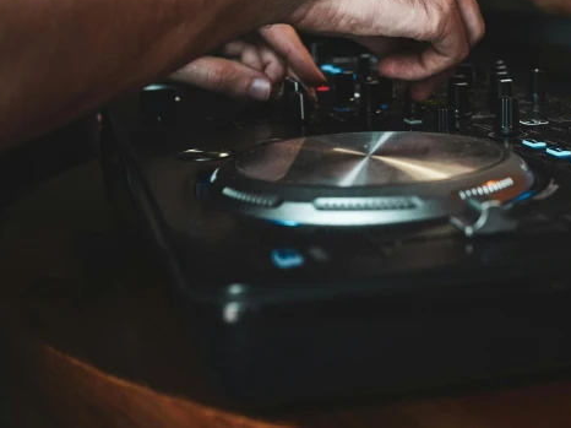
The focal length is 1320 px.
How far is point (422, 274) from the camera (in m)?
0.522
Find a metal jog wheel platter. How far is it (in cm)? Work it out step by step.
Pixel: (366, 178)
Opposite edges: (200, 190), (531, 171)
Span in pixels = sqrt((531 - 200)^2 + (190 - 171)^2) = 332 px
Real span: about 15.0 cm
Depth = focal length * real span / span in pixels = 1320 * 15.0 / 332 = 59.6 cm
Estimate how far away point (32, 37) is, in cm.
56.6
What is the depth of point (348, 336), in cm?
52.1
